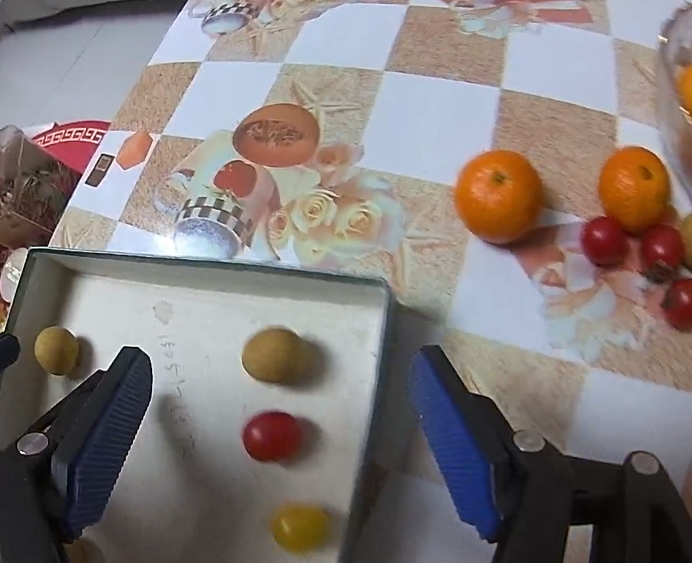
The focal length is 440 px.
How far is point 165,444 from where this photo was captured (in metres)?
0.192

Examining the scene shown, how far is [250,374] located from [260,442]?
30 mm

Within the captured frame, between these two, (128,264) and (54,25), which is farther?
(54,25)

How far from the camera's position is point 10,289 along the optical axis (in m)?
0.419

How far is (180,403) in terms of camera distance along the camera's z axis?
0.197m

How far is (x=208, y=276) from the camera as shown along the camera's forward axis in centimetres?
19.4

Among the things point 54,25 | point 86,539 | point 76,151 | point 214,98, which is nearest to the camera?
point 86,539

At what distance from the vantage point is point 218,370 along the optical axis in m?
0.198

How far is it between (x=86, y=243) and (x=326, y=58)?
0.193 metres

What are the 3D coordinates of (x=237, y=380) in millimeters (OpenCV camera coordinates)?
(-49, 46, 194)

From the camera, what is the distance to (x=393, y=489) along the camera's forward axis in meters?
0.169

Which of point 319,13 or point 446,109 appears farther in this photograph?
point 319,13

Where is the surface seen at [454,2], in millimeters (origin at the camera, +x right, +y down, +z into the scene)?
(75, -172, 234)

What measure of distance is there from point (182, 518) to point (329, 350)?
10.8cm

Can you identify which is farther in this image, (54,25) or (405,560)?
(54,25)

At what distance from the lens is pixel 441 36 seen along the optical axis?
0.745 feet

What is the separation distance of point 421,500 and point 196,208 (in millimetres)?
187

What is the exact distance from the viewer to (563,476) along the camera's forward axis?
0.071 meters

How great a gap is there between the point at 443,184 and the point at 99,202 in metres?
0.215

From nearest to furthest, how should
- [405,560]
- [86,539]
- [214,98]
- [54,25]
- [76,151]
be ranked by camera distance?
[405,560] < [86,539] < [214,98] < [76,151] < [54,25]

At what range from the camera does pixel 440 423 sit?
10.1 centimetres

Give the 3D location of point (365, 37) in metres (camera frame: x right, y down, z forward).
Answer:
(0.016, -0.147, 0.241)

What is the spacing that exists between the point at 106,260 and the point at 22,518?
0.173m
